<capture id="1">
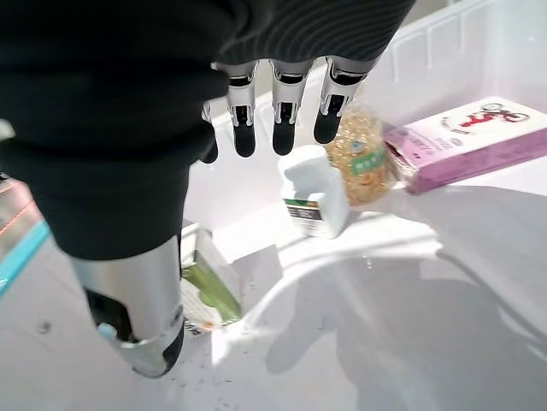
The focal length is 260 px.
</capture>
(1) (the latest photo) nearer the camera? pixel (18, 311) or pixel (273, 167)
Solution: pixel (18, 311)
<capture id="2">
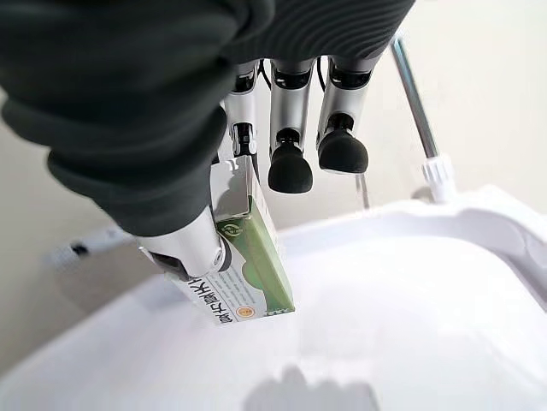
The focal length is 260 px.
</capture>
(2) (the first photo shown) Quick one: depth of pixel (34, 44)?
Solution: roughly 37 millimeters
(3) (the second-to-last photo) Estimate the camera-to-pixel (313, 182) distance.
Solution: roughly 201 millimeters
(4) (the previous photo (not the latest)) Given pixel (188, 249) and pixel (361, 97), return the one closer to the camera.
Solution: pixel (188, 249)
